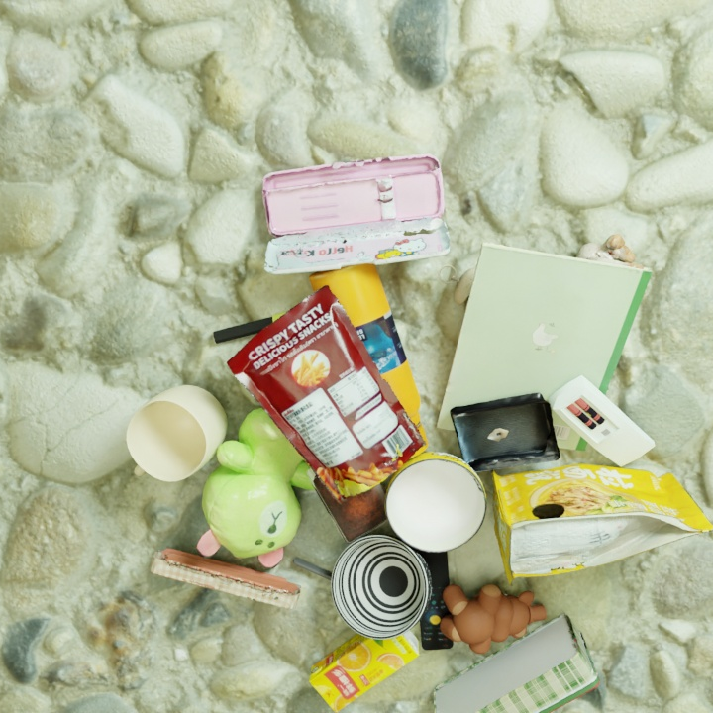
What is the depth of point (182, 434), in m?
1.003
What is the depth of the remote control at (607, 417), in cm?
104.4
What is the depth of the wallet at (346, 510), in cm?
106.6
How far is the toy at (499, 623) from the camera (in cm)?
111.4
